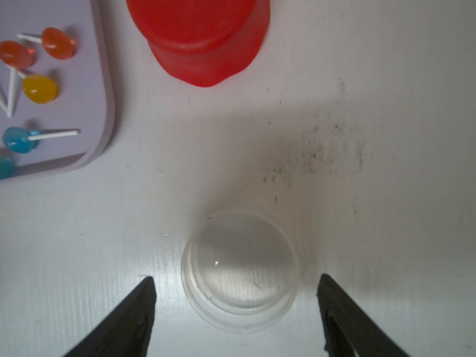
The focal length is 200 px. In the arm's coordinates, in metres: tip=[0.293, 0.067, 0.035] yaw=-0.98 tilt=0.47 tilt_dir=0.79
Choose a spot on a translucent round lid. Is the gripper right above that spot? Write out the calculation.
Translucent round lid: at (240, 262)
Where the gripper would land: (237, 264)
Offset right in the picture ≈ 0.002 m
Offset up in the picture ≈ 0.001 m
Picture right, in the arm's axes = (cos(yaw), sin(yaw)) = (cos(-0.98), sin(-0.98)) = (0.557, -0.830)
Picture up, in the arm's axes = (-sin(yaw), cos(yaw)) = (0.830, 0.557)
Move = offset right · picture right + offset up · picture up = 0.002 · (0.557, -0.830) + 0.001 · (0.830, 0.557) = (0.002, -0.001) m
Target = tip + move = (0.293, 0.067) + (0.002, -0.001) = (0.295, 0.066) m
Distance to move = √(0.002² + (-0.001)²) = 0.002 m
Lined up (within 0.02 m)? 0.002 < 0.02, so yes
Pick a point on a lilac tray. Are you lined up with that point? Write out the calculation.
Lilac tray: at (81, 108)
Where the gripper would land: (237, 264)
Offset right in the picture ≈ -0.099 m
Offset up in the picture ≈ 0.089 m
Picture right, in the arm's axes = (cos(yaw), sin(yaw)) = (cos(-0.98), sin(-0.98)) = (0.557, -0.830)
Picture up, in the arm's axes = (-sin(yaw), cos(yaw)) = (0.830, 0.557)
Move = offset right · picture right + offset up · picture up = -0.099 · (0.557, -0.830) + 0.089 · (0.830, 0.557) = (0.019, 0.132) m
Target = tip + move = (0.293, 0.067) + (0.019, 0.132) = (0.312, 0.199) m
Distance to move = √(0.019² + 0.132²) = 0.133 m
Lined up (within 0.02 m)? 0.133 ≥ 0.02, so no
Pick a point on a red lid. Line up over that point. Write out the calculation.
Red lid: at (184, 26)
Where the gripper would land: (237, 264)
Offset right in the picture ≈ -0.022 m
Offset up in the picture ≈ 0.114 m
Picture right, in the arm's axes = (cos(yaw), sin(yaw)) = (cos(-0.98), sin(-0.98)) = (0.557, -0.830)
Picture up, in the arm's axes = (-sin(yaw), cos(yaw)) = (0.830, 0.557)
Move = offset right · picture right + offset up · picture up = -0.022 · (0.557, -0.830) + 0.114 · (0.830, 0.557) = (0.082, 0.082) m
Target = tip + move = (0.293, 0.067) + (0.082, 0.082) = (0.375, 0.149) m
Distance to move = √(0.082² + 0.082²) = 0.116 m
Already lined up (within 0.02 m)? 0.116 ≥ 0.02, so no
